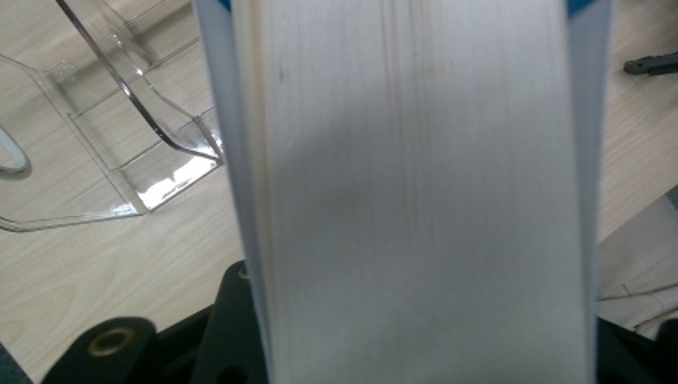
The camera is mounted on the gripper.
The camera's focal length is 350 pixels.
**Say the depth of the point at (x=135, y=213).**
29.6 centimetres.

**In this picture, how far from the camera is the book seen at (x=416, y=183)?**
5.5 centimetres.

**How far is the point at (x=23, y=98) from me, looking through this camera?**
28.5 centimetres.

**depth of the point at (x=133, y=213)**
29.6 centimetres.

**In this picture, how far from the camera is the point at (x=566, y=290)?**
5.5 centimetres.

**Please identify which of the point at (x=279, y=93) and the point at (x=95, y=79) is nearest the camera.**
The point at (x=279, y=93).

